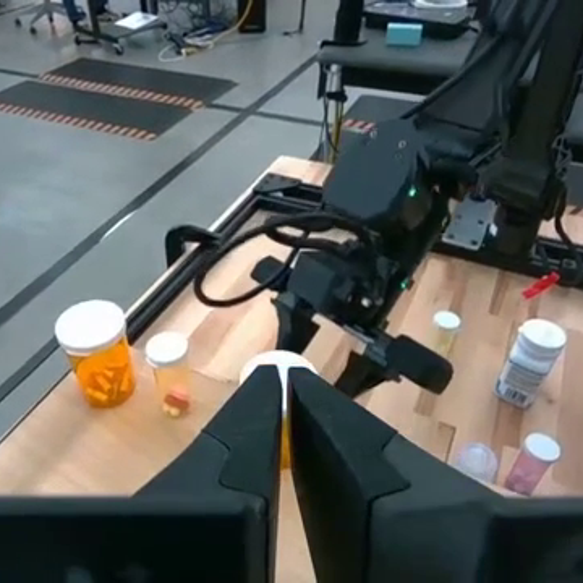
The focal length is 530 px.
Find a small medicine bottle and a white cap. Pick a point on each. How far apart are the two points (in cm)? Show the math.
Small medicine bottle: pixel (169, 345), depth ~ 33.9 cm
White cap: pixel (89, 324), depth ~ 34.2 cm
Gap across the image ~ 5.4 cm
Depth gap = 34.2 - 33.9 = 0.3 cm
Total distance = sqrt(gap across the image**2 + depth gap**2) = sqrt(5.4**2 + 0.3**2) = 5.4 cm
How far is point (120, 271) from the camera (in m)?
2.121
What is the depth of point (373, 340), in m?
0.414
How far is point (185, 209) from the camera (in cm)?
242.3
